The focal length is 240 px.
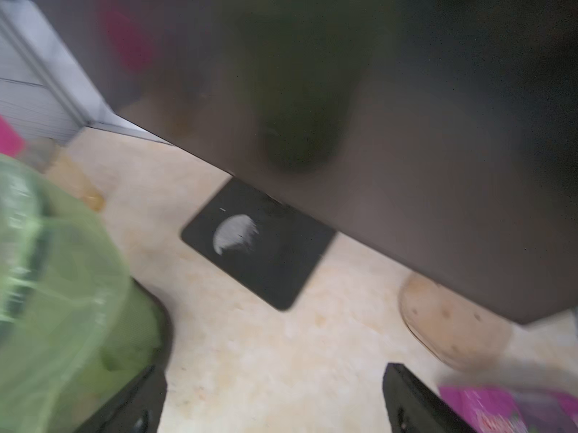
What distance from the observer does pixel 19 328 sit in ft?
0.433

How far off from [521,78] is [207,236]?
0.422 m

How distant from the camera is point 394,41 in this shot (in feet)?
0.364

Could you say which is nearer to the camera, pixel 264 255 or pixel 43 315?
pixel 43 315

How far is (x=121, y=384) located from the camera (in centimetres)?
26.9

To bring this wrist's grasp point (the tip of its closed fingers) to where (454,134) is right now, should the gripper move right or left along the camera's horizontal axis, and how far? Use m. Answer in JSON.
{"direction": "right", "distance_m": 0.083}

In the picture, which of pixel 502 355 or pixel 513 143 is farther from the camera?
pixel 502 355

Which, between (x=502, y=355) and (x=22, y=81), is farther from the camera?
(x=22, y=81)

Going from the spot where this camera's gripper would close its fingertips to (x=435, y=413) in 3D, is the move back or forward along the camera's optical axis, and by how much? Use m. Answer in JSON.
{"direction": "back", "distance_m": 0.028}

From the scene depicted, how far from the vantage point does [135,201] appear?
0.494m

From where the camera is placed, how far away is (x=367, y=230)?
0.212 metres

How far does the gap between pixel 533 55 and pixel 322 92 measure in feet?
0.296

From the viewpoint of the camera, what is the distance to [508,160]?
0.375ft

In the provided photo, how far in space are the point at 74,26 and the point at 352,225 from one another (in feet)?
1.252

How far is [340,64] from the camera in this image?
132 millimetres

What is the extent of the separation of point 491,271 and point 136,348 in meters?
0.361

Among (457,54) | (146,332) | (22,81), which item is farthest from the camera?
(22,81)

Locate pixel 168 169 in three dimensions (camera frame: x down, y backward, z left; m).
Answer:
(-0.097, -0.534, 0.271)

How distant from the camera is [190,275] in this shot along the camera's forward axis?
408 millimetres

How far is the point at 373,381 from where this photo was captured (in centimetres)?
33.1

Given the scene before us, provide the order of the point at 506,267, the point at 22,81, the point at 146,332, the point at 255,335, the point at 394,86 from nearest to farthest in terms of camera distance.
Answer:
the point at 394,86 < the point at 506,267 < the point at 146,332 < the point at 255,335 < the point at 22,81

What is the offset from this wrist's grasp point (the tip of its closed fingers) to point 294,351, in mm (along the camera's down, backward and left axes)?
(131, -255, -12)

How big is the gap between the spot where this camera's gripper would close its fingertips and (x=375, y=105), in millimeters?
127

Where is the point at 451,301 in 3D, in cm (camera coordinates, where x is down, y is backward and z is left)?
(11.6, -36.1, -23.4)

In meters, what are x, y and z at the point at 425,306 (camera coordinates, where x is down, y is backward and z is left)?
(0.123, -0.363, -0.198)

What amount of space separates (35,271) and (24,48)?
2.131 ft

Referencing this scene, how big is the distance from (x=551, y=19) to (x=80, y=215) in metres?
0.268
